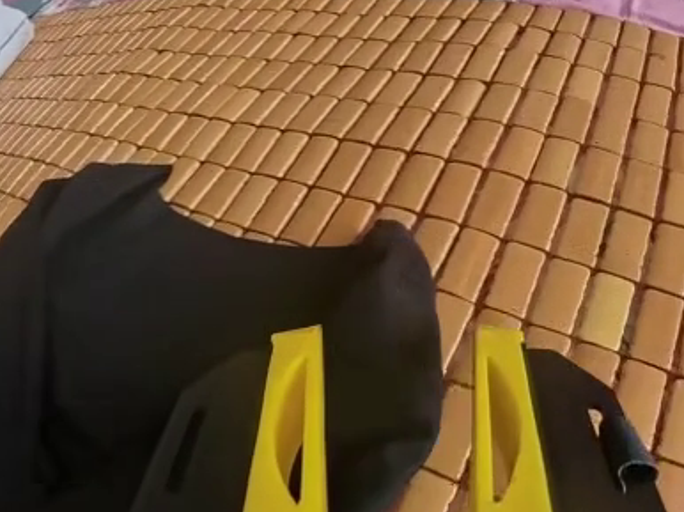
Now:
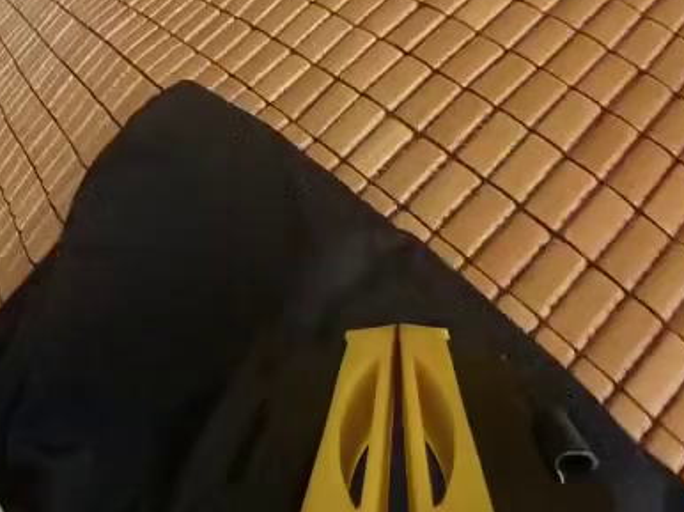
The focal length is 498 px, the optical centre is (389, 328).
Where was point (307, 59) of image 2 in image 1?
out of view
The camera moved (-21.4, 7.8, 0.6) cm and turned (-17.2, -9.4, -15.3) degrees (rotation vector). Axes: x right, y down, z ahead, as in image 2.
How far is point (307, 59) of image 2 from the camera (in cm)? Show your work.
In image 1: out of view, so can't triangulate
Depth: about 32.5 cm
